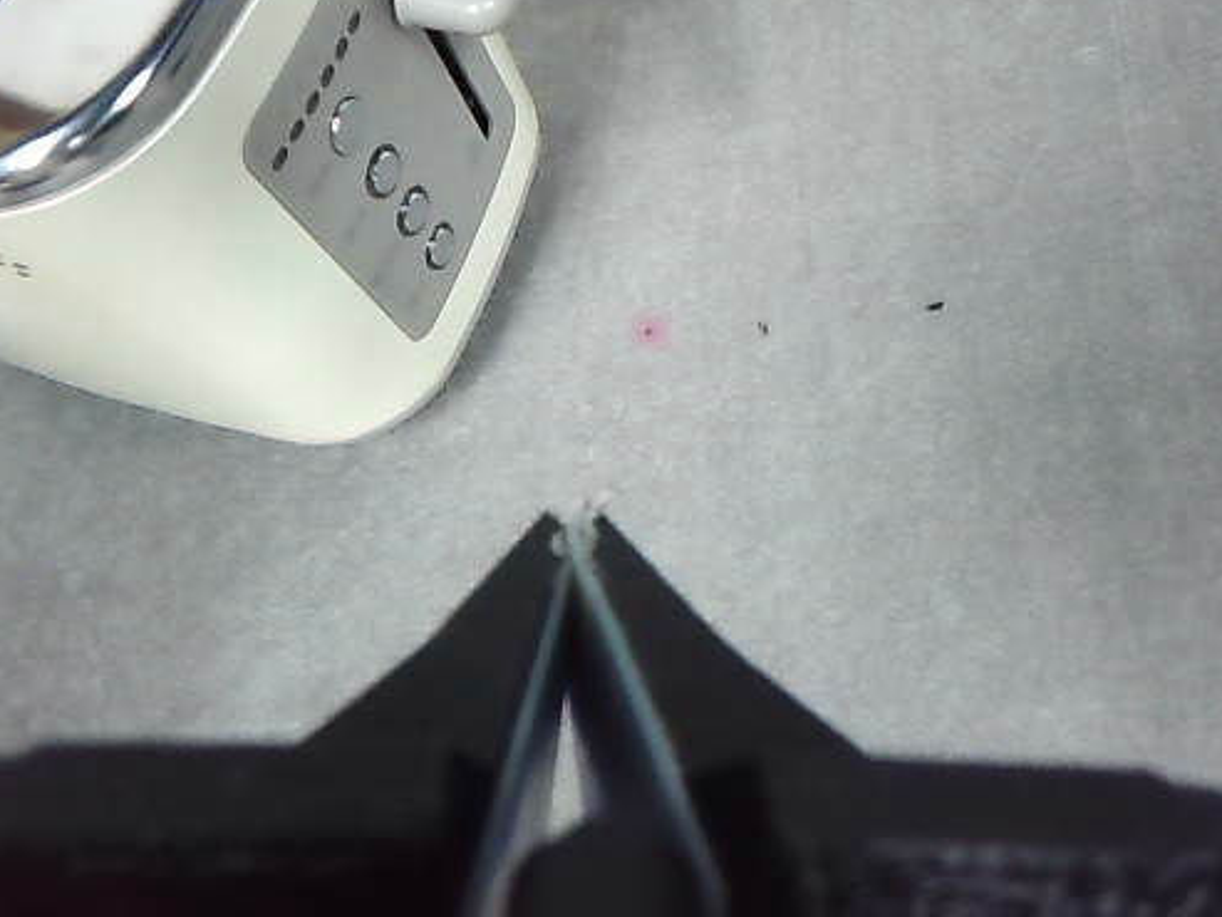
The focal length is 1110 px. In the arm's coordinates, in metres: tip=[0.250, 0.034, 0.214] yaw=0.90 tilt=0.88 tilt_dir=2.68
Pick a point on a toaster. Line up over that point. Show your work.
Toaster: at (162, 122)
Where the gripper would land: (757, 744)
Gap right in the image ≈ -0.092 m
Gap up in the image ≈ 0.093 m
Image right, in the arm's axes = (cos(yaw), sin(yaw)) = (cos(0.90), sin(0.90)) = (0.622, 0.783)
Image up, in the arm's axes = (-sin(yaw), cos(yaw)) = (-0.783, 0.622)
Move = gap right · image right + gap up · image up = -0.092 · (0.622, 0.783) + 0.093 · (-0.783, 0.622) = (-0.130, -0.014) m
Goal = tip + move = (0.250, 0.034) + (-0.130, -0.014) = (0.120, 0.020) m
Distance to move = √((-0.130)² + (-0.014)²) = 0.131 m
Lined up already (within 0.02 m)? 0.131 ≥ 0.02, so no
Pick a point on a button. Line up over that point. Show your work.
Button: at (382, 174)
Where the gripper would land: (757, 744)
Gap right in the image ≈ -0.076 m
Gap up in the image ≈ 0.123 m
Image right, in the arm's axes = (cos(yaw), sin(yaw)) = (cos(0.90), sin(0.90)) = (0.622, 0.783)
Image up, in the arm's axes = (-sin(yaw), cos(yaw)) = (-0.783, 0.622)
Move = gap right · image right + gap up · image up = -0.076 · (0.622, 0.783) + 0.123 · (-0.783, 0.622) = (-0.144, 0.017) m
Goal = tip + move = (0.250, 0.034) + (-0.144, 0.017) = (0.106, 0.051) m
Distance to move = √((-0.144)² + 0.017²) = 0.145 m
Lined up already (within 0.02 m)? 0.145 ≥ 0.02, so no
